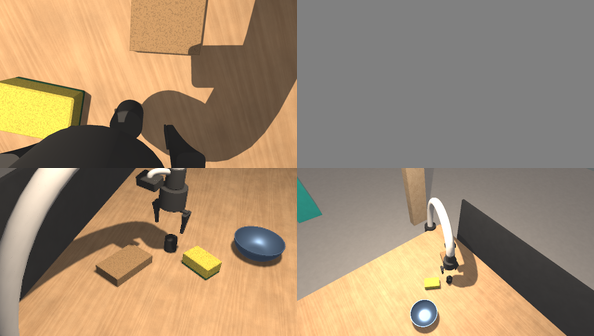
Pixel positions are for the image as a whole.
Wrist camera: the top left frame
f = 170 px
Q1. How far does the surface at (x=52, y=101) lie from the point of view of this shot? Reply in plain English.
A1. The surface at (x=52, y=101) sits about 0.194 meters away.

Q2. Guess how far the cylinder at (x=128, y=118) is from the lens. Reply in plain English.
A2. The cylinder at (x=128, y=118) sits about 0.191 meters away.

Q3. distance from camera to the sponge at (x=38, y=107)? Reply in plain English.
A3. Its depth is about 0.195 meters.

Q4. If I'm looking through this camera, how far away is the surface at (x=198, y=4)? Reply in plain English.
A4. The surface at (x=198, y=4) sits about 0.182 meters away.

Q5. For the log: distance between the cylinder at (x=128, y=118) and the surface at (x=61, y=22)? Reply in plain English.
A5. About 0.141 meters, straight-line.

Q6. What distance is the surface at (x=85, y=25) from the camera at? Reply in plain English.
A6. It's 0.212 meters away.

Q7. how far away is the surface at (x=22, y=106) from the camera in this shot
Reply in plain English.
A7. 0.195 meters, roughly.

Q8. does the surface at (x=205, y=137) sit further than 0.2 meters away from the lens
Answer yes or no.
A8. yes

